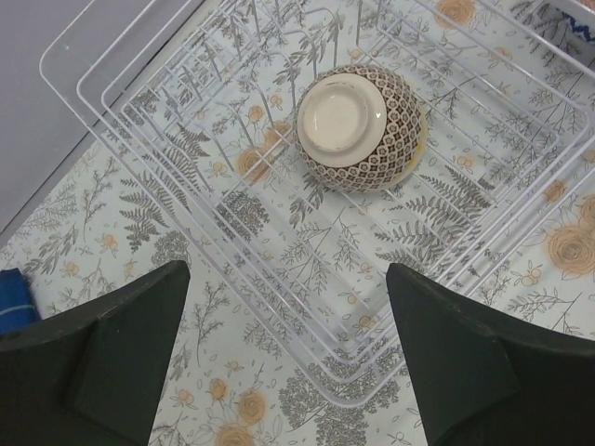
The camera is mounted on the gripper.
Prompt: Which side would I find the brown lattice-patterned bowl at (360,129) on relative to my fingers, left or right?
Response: Right

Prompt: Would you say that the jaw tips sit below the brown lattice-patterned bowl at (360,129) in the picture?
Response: Yes

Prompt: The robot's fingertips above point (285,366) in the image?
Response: Yes

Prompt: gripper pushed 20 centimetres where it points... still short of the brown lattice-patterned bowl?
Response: No

